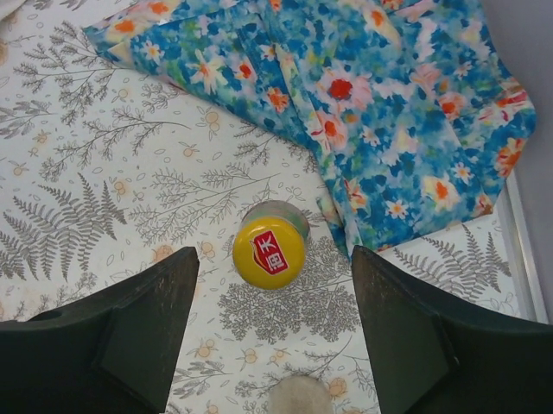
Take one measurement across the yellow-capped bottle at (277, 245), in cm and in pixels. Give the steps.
Actual size ≈ 3.2 cm
Edge pixels: (238, 233), (305, 255)
Size in the image = √((305 − 238)² + (255 − 233)²) = 71 px
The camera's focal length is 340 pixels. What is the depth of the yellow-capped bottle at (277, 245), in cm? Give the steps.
Depth = focal length × actual size / size in the image = 340 × 3.2 / 71 = 15.3 cm
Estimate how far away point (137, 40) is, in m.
0.30
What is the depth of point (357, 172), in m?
0.30
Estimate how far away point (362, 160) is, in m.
0.30
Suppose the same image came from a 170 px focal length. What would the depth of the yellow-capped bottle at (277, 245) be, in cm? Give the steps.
Depth = focal length × actual size / size in the image = 170 × 3.2 / 71 = 7.7 cm
